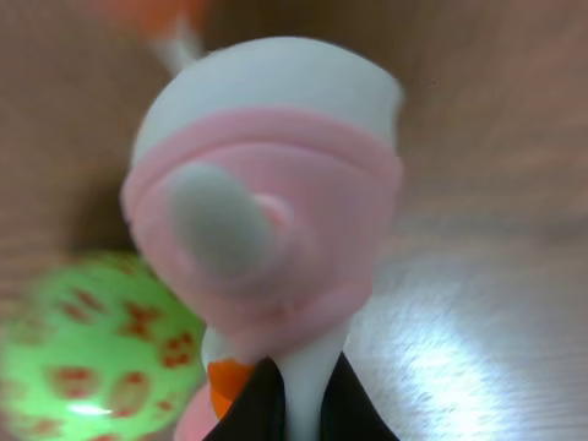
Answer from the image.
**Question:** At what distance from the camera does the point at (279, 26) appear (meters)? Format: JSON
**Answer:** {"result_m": 0.142}

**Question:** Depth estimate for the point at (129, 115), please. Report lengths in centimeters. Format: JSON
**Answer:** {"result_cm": 16.2}

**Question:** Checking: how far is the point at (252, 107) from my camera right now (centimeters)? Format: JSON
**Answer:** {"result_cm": 12.7}

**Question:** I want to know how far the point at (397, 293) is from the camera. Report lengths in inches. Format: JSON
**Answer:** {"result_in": 6.3}

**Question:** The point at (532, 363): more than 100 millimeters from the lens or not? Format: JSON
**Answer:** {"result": true}

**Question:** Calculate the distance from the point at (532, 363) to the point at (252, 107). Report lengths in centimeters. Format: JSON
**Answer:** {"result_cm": 14.8}

